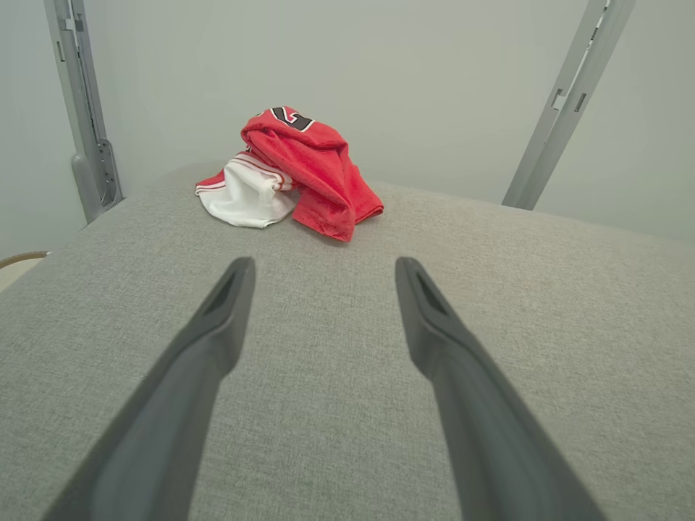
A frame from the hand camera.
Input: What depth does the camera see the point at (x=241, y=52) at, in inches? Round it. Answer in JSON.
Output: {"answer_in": 27}
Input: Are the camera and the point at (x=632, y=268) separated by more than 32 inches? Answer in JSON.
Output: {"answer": false}
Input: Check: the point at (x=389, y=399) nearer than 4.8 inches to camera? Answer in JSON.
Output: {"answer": false}
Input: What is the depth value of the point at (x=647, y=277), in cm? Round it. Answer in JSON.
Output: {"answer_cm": 40}
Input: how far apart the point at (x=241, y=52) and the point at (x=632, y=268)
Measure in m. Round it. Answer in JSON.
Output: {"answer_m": 0.73}
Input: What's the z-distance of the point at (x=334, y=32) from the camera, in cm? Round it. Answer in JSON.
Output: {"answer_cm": 66}
